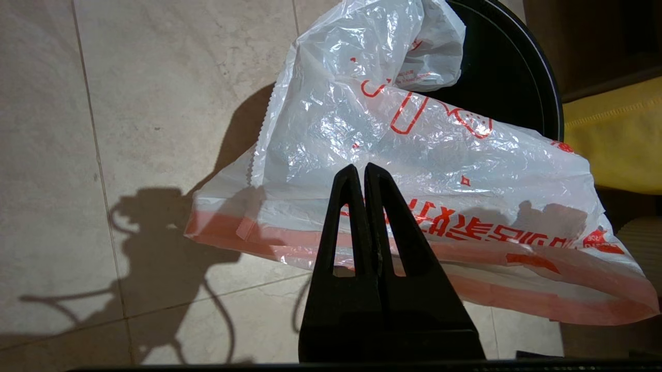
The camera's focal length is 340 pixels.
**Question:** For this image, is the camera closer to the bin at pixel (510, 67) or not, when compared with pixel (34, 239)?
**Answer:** Yes.

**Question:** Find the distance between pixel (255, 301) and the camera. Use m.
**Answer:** 0.513m.

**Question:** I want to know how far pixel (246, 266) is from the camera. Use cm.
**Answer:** 51.3cm.

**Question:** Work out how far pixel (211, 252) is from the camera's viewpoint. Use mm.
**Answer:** 498mm.

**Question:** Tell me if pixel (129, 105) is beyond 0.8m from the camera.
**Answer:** No.

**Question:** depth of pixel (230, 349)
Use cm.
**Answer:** 49.7cm.

